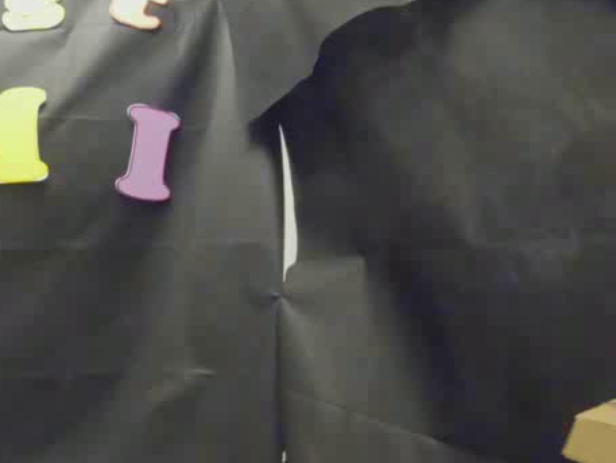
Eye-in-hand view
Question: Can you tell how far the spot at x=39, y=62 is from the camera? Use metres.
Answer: 1.030 m.

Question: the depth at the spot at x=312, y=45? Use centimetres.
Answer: 93.8 cm.

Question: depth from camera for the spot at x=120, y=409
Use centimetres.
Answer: 101.4 cm.

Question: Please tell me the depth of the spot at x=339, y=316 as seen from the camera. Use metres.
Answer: 0.954 m.

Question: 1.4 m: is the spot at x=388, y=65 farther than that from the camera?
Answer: No.

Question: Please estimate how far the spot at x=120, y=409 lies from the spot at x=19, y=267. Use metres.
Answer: 0.536 m.

